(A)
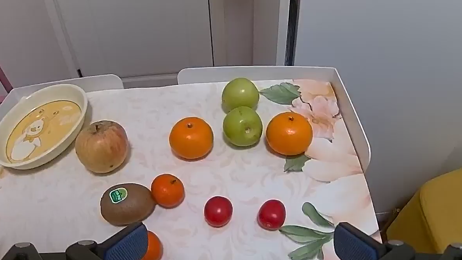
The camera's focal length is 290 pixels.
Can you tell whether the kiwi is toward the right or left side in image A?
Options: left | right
left

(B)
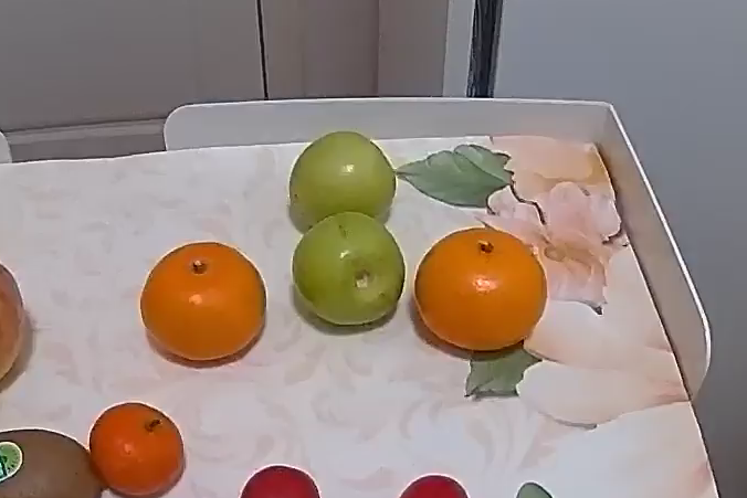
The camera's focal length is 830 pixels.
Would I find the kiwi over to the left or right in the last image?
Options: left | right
left

